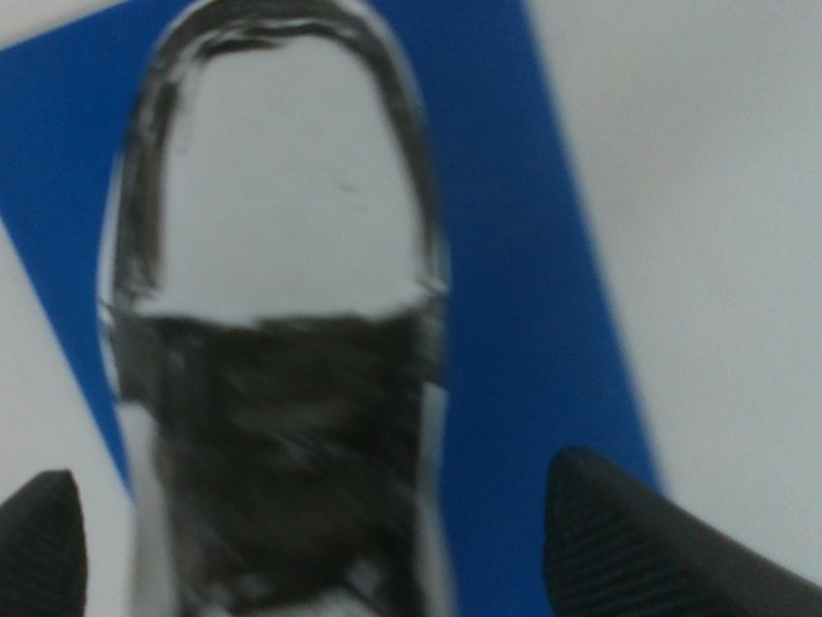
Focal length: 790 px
Up or down in image to aim the fingers at the shoe at pixel (265, 263): Up.
L/R offset from the fingertips to the shoe at pixel (265, 263): Left: 9 millimeters.
